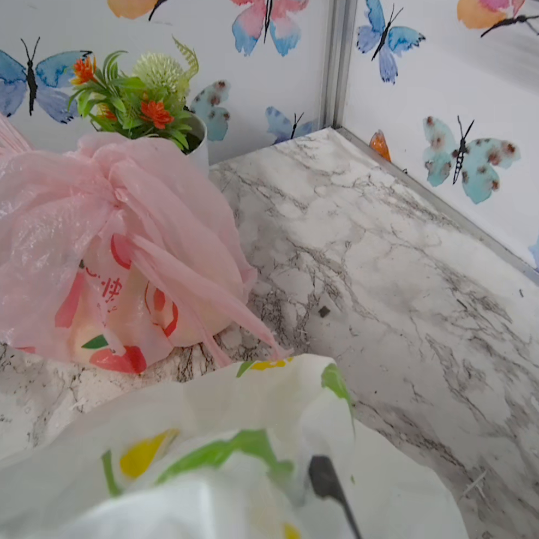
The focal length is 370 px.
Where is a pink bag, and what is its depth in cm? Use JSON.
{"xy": [108, 271], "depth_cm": 27.9}
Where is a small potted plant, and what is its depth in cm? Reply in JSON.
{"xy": [133, 103], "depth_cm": 35.7}
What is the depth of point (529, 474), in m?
0.304
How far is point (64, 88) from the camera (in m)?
0.472
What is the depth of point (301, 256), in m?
0.461
